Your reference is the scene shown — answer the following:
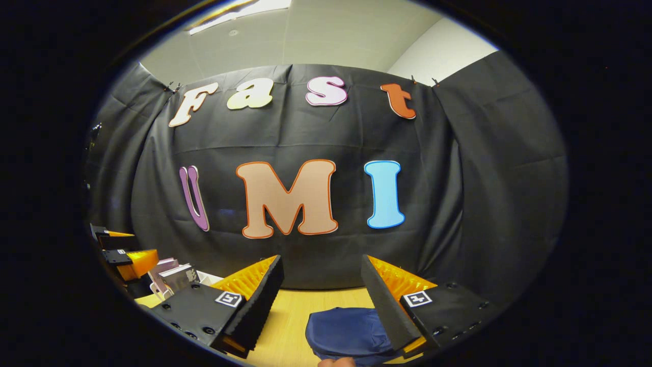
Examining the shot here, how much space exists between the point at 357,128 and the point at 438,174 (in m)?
0.421

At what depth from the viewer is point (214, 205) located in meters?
0.528

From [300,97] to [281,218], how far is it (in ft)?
1.801

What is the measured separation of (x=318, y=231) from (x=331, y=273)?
0.688 ft

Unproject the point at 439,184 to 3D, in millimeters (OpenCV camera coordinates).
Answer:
(502, -21, 591)

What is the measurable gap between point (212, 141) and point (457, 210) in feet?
3.700

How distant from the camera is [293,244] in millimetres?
538

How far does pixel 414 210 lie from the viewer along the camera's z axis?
579 millimetres

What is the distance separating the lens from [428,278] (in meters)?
0.558

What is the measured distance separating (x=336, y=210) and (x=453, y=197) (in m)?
0.542

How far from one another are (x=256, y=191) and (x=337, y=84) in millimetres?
616

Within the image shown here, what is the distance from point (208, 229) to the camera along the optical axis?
523mm

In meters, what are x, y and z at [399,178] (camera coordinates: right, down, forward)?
(0.288, -0.045, 0.588)

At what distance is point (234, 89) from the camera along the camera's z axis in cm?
54.7

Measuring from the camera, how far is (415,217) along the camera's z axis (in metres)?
0.575

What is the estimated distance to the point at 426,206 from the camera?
1.897 ft

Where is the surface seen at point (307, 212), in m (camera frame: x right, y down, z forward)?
(-0.059, 0.091, 0.540)

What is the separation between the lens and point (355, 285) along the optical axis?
55.1cm
